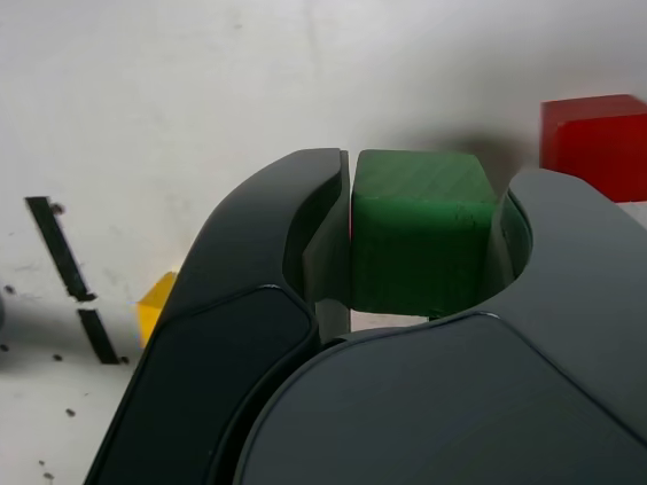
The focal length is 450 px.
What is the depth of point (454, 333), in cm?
6.4
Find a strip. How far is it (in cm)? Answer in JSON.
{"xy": [40, 209], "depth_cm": 30.9}
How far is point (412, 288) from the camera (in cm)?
11.9
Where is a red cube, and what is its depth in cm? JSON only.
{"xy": [601, 140], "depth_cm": 19.0}
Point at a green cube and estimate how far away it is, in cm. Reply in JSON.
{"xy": [422, 204], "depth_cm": 11.1}
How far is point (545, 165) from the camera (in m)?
0.219
